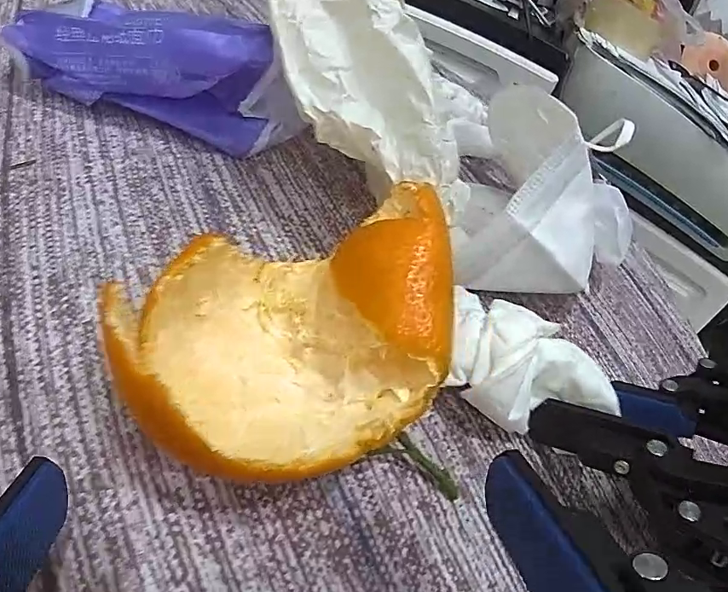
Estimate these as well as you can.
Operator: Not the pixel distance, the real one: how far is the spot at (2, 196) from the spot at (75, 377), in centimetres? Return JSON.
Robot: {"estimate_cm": 9.3}
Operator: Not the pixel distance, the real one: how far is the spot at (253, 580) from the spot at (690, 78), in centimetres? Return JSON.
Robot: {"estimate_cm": 80.4}
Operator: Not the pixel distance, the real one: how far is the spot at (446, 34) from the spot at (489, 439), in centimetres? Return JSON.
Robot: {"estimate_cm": 52.4}
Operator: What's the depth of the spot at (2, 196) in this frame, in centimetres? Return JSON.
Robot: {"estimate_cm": 16.9}
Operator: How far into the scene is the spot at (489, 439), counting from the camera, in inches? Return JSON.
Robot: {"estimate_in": 7.1}
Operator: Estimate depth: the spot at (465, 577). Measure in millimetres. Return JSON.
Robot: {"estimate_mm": 141}
